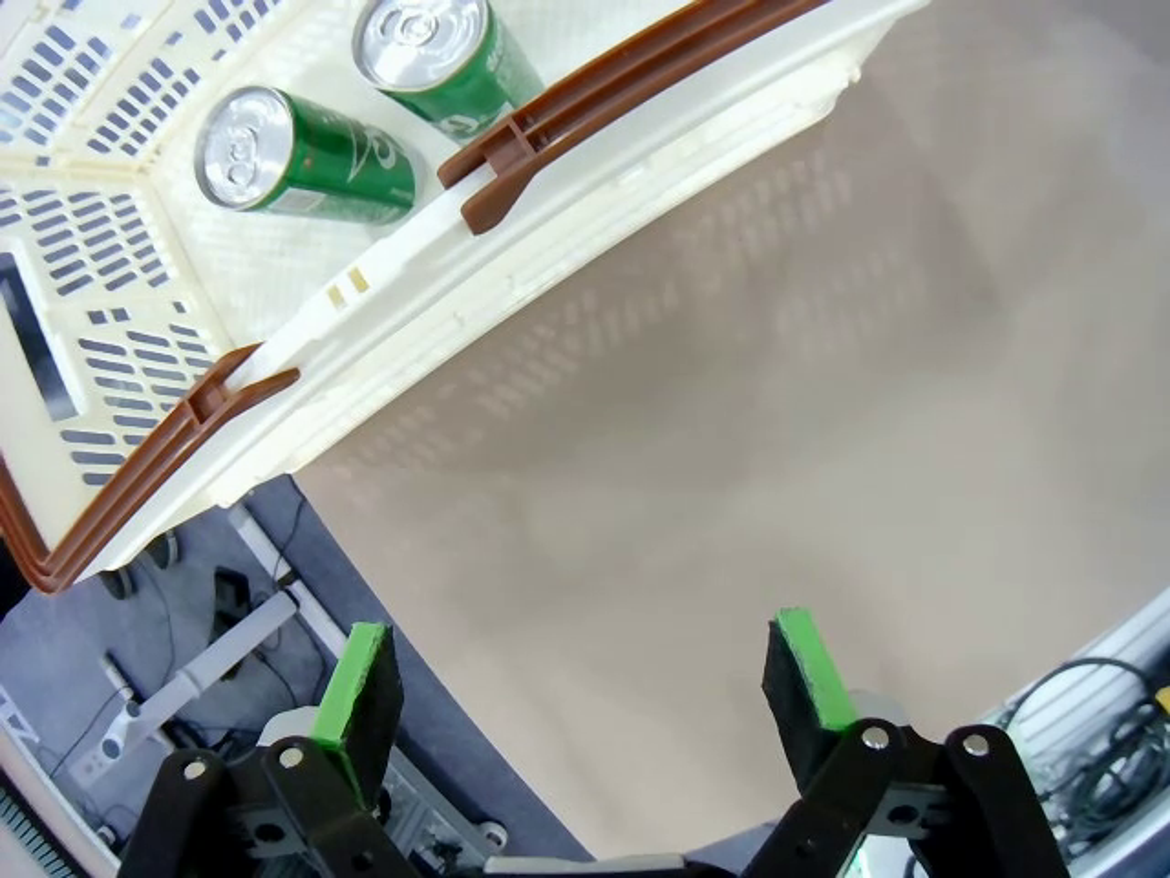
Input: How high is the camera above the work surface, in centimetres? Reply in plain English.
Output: The camera is at 34.4 centimetres.
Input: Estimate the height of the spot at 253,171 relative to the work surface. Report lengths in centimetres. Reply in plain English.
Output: Its height is 13.0 centimetres.
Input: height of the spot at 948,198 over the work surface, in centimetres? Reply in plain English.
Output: Its height is 0.0 centimetres.
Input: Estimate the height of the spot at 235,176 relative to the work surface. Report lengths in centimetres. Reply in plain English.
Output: Its height is 13.0 centimetres.
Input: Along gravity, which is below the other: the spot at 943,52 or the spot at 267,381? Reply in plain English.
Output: The spot at 943,52 is lower.
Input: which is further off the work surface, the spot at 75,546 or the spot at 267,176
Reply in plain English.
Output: The spot at 75,546 is higher.
